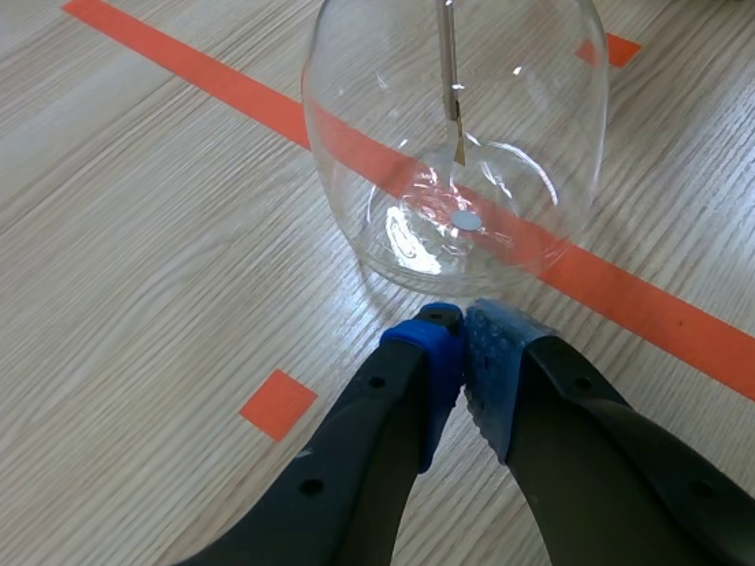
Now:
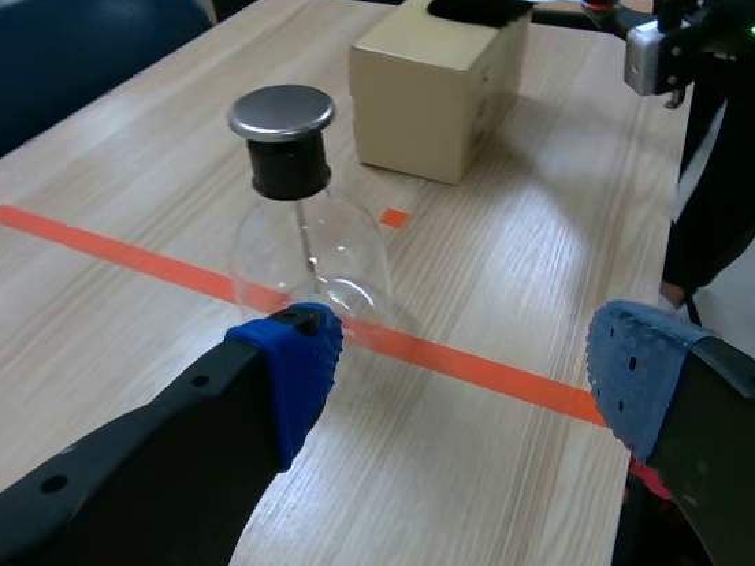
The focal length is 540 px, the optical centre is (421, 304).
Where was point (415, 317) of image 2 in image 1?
[628, 232]
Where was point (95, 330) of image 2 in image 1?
[143, 176]
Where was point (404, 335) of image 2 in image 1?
[602, 262]
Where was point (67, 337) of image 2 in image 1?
[110, 181]
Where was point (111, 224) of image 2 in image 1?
[199, 28]
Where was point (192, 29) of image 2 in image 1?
out of view
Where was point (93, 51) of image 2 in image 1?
out of view
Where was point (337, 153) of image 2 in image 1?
out of view
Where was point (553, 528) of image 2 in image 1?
out of view
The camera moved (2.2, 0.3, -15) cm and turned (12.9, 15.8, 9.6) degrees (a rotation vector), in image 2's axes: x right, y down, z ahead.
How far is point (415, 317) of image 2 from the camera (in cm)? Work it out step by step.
In image 1: (628, 232)
Lens distortion: small
Corrected for the turn = (628, 232) rotated by (-12.9, -15.8, -9.6) degrees = (465, 336)
Shift in x = 465 − 415 = 50 px
Pixels from centre = 465 − 421 = 44 px
Depth = (focal length × move right − pixels from centre × move ahead) / shift = (540 × 2.2 − 44 × (-15)) / 50 = (1188 − (-660)) / 50 = 1848 / 50 = 37.0 cm
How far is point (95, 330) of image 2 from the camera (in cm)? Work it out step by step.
In image 1: (143, 176)
Lens distortion: small
Corrected for the turn = (143, 176) rotated by (-12.9, -15.8, -9.6) degrees = (-86, 357)
Shift in x = -86 − 95 = -181 px
Pixels from centre = -86 − 421 = -507 px
Depth = (focal length × move right − pixels from centre × move ahead) / shift = (540 × 2.2 − (-507) × (-15)) / (-181) = (1188 − 7605) / (-181) = -6417 / (-181) = 35.5 cm
